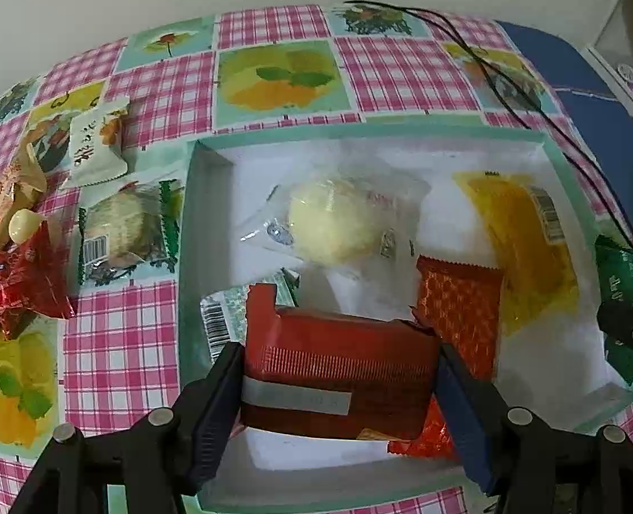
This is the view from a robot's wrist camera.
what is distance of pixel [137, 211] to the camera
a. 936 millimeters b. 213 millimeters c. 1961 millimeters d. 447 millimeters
b.

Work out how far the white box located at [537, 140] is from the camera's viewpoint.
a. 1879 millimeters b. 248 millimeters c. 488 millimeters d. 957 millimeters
b.

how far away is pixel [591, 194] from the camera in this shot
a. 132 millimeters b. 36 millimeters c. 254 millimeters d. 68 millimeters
c.

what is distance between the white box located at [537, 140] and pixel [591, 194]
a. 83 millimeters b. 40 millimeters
a.

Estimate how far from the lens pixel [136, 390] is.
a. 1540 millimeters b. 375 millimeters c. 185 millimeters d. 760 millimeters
c.

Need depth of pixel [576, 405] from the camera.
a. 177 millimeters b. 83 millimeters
a.

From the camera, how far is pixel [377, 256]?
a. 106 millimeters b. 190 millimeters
b.

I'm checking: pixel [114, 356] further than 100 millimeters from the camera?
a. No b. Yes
b.

